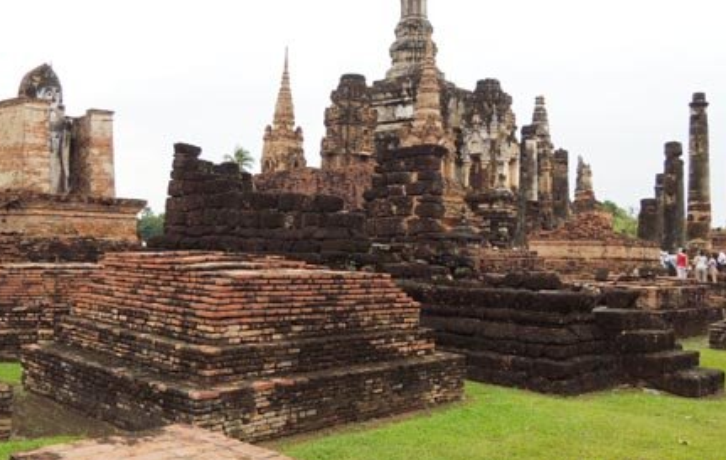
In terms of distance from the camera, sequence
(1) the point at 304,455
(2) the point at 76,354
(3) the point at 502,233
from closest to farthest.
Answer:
(1) the point at 304,455
(2) the point at 76,354
(3) the point at 502,233

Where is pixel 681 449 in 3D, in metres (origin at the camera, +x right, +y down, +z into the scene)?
(2.51, 1.72, 5.90)

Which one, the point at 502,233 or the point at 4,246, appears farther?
the point at 502,233

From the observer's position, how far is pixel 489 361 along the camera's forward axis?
901 centimetres

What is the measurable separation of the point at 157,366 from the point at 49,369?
177cm

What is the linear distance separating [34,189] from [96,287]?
29.3ft

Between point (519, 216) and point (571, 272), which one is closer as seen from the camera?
point (571, 272)

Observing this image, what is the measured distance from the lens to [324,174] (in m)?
27.1

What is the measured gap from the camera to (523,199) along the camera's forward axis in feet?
106

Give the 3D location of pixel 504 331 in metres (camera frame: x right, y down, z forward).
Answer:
(1.71, 1.22, 9.01)

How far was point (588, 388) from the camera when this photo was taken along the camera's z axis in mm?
8477

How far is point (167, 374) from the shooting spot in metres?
6.31

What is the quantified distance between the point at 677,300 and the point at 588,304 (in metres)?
7.29

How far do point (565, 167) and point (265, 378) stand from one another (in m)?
33.0

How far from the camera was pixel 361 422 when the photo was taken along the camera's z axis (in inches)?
264

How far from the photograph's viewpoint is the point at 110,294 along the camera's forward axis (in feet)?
25.5

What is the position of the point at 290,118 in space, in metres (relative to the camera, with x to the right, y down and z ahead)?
(-3.16, -4.86, 32.51)

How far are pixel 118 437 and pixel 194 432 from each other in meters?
0.44

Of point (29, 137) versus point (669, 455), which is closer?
point (669, 455)

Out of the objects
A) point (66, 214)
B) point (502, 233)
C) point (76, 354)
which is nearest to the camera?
point (76, 354)

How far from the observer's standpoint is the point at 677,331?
14.9 m

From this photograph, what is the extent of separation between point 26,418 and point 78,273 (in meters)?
4.21

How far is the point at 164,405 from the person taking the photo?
5949 mm
